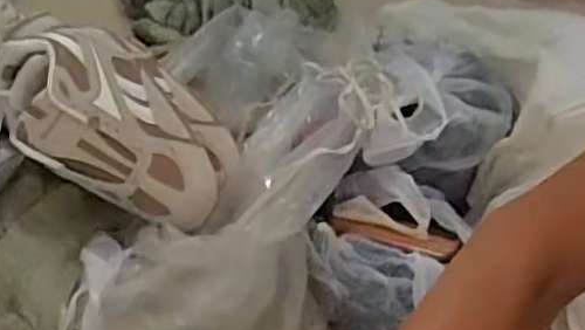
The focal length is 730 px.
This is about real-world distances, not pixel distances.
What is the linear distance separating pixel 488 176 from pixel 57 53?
557 mm

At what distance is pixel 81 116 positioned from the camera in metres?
0.744

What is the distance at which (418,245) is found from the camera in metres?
0.863

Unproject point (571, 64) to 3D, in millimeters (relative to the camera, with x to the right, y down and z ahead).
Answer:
(344, -124, 909)

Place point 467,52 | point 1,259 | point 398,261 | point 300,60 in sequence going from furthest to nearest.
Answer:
point 467,52 → point 300,60 → point 398,261 → point 1,259

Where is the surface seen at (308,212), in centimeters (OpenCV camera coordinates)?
(1.8, 5.3, 82.4)

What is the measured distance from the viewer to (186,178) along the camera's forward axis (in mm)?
788

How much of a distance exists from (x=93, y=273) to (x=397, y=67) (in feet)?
1.579

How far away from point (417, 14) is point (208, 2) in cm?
36.3

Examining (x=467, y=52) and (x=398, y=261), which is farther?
(x=467, y=52)

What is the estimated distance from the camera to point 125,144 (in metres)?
0.763

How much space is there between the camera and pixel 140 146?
76.8 centimetres

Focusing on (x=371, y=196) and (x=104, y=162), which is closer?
(x=104, y=162)

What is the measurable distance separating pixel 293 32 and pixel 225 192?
32.4 cm

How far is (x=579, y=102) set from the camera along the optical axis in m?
0.849

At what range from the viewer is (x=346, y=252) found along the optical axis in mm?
836

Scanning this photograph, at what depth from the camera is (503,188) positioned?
966 mm

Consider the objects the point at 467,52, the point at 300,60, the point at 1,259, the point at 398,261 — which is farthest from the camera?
the point at 467,52

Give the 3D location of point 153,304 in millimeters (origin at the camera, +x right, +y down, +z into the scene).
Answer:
(-141, 142, 744)

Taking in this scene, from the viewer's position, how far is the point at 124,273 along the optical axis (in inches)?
29.11

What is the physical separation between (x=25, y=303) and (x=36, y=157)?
0.492 feet

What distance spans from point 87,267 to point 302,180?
24.0 centimetres
